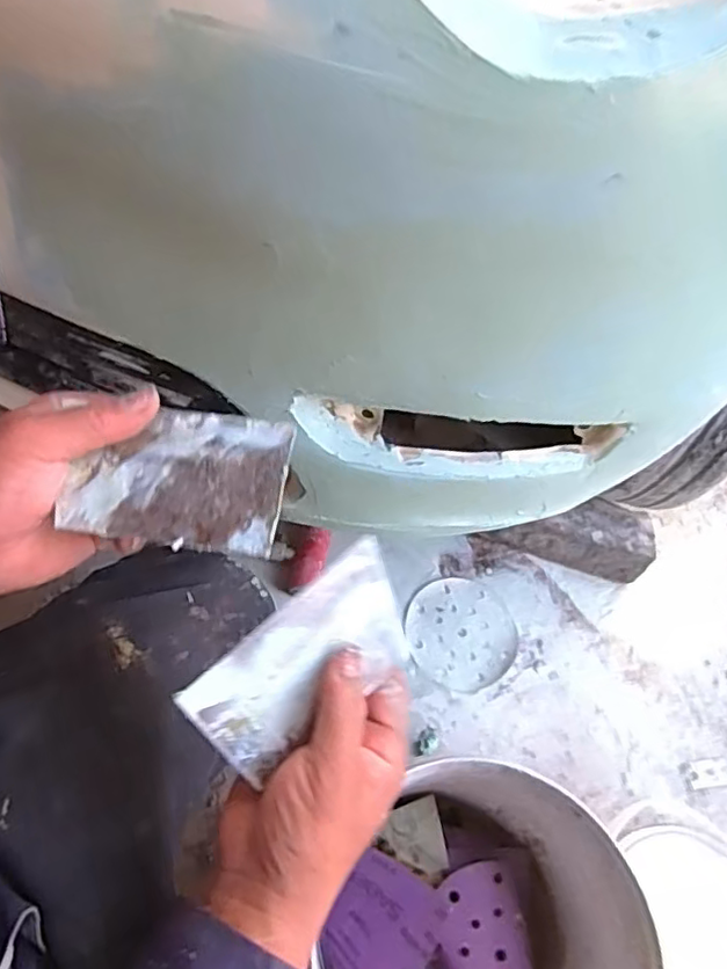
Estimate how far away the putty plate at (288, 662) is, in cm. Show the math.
Edge pixels: (212, 747), (394, 593)
Physical span ≈ 12.9 cm
Span in pixels = sqrt((394 - 212)^2 + (747 - 593)^2) = 238 px
Focal length ≈ 690 px
Depth = focal length * physical span / span in pixels = 690 * 12.9 / 238 = 37.4 cm
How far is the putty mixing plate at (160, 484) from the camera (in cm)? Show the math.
Edge pixels: (71, 466), (284, 495)
Physical span ≈ 11.4 cm
Span in pixels = sqrt((284 - 71)^2 + (495 - 466)^2) = 215 px
Depth = focal length * physical span / span in pixels = 690 * 11.4 / 215 = 36.6 cm
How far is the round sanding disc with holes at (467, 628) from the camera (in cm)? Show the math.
Edge pixels: (460, 577), (460, 693)
Physical span ≈ 14.8 cm
Span in pixels = 693 - 577 = 116 px
Depth = focal length * physical span / span in pixels = 690 * 14.8 / 116 = 88.0 cm
